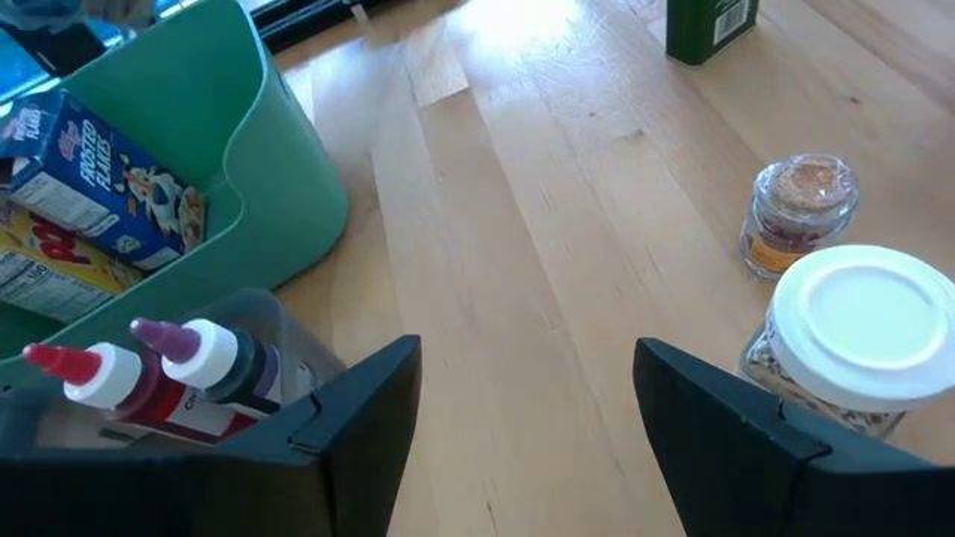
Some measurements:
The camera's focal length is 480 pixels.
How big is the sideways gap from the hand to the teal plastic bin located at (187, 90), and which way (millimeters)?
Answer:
left by 239 mm
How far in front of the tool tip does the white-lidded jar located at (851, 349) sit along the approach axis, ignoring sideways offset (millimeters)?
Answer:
around 14 mm
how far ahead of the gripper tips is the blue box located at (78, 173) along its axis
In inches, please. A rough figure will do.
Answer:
around 8 in
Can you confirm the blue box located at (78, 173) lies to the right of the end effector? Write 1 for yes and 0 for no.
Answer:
0
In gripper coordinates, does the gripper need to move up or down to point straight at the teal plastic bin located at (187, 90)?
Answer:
up
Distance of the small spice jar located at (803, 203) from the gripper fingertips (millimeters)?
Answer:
around 162 mm
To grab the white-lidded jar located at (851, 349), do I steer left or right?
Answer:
right
